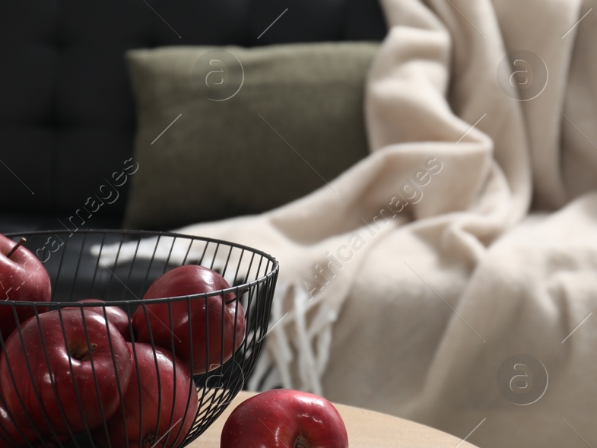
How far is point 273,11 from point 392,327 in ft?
2.40

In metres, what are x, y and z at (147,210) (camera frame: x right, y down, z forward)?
(-0.24, -0.02, 1.77)

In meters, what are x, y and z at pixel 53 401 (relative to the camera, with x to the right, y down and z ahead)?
(-0.14, 0.10, 0.64)

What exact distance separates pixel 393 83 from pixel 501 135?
206 millimetres

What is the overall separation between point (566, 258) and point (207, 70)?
2.31 feet

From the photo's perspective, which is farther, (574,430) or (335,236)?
(335,236)

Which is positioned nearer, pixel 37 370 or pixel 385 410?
pixel 37 370

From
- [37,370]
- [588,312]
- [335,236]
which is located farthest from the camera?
[335,236]

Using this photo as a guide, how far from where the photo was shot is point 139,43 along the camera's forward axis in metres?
1.93

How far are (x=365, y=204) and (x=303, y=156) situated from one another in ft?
0.45

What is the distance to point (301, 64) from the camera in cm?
180

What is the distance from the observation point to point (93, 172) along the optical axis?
1893 mm

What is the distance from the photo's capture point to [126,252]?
156cm

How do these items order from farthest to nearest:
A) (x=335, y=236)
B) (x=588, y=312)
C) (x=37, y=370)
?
1. (x=335, y=236)
2. (x=588, y=312)
3. (x=37, y=370)

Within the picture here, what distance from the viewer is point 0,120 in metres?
1.92

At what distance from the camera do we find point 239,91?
1.79 metres

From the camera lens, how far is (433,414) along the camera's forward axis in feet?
4.67

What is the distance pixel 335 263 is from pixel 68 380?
2.83 ft

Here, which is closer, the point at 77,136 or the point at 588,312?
the point at 588,312

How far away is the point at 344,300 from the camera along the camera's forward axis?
1438 mm

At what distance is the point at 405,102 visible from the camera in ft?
5.63

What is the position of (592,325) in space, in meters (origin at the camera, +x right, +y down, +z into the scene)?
(0.38, 0.13, 1.37)

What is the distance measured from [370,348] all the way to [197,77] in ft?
1.99
